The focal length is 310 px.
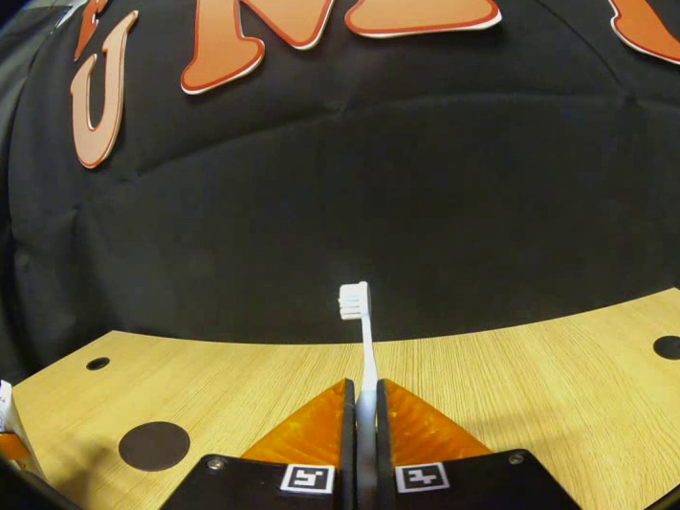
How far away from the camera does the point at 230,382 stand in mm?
362

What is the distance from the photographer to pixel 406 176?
0.976 ft

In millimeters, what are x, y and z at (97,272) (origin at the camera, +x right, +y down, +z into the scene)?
(-542, 46, 521)

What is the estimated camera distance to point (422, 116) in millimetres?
263

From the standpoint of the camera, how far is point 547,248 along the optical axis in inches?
11.64

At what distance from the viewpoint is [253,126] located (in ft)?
1.010

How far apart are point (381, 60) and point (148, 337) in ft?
2.228

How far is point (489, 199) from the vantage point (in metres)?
0.287

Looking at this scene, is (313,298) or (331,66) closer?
(331,66)

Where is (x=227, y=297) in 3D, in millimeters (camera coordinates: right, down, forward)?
(-170, 72, 437)

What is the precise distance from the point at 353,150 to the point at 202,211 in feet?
0.725

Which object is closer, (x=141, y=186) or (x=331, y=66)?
(x=331, y=66)

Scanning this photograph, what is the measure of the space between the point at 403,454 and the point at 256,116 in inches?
13.83

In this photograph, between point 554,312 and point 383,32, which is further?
point 554,312

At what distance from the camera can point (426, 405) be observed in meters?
0.110

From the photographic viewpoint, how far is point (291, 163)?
320 millimetres

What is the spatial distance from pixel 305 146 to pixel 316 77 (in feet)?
0.287
